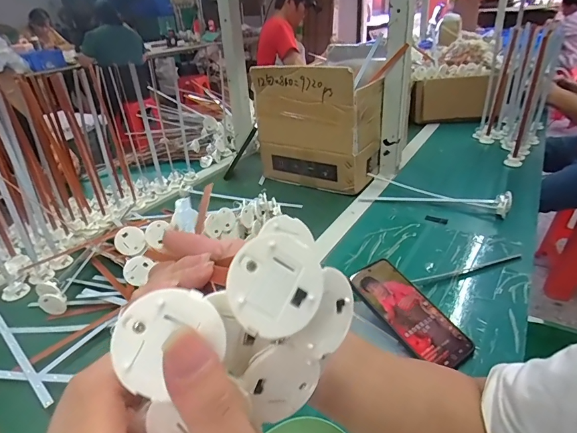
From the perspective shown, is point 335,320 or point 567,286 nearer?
point 335,320

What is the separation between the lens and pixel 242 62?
1014 millimetres

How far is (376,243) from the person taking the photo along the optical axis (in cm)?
67.3

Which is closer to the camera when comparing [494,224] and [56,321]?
[56,321]

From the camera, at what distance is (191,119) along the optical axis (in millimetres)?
1193

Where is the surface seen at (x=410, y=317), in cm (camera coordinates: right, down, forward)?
(15.7, 12.9, 48.1)

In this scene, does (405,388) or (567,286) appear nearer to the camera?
(405,388)

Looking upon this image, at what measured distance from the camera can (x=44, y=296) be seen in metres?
0.558

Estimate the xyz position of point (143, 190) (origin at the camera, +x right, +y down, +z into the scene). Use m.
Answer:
(-0.359, -0.064, 0.929)

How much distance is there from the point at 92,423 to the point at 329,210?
745 mm

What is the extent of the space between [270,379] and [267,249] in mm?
59

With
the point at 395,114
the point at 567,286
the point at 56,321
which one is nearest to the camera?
the point at 56,321

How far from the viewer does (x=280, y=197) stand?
0.910 m

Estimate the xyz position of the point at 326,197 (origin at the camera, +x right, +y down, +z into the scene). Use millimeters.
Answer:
(89, -45, 879)

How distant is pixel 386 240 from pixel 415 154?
1.631 ft

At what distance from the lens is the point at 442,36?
2487 millimetres

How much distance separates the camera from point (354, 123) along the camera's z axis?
2.554ft

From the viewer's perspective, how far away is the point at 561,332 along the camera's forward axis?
99.1 cm

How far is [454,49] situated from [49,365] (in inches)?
80.23

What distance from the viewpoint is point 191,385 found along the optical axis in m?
0.120

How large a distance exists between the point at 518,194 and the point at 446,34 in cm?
204.9

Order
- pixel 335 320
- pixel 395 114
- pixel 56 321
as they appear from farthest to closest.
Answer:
pixel 395 114 > pixel 56 321 > pixel 335 320

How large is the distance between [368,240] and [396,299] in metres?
0.190
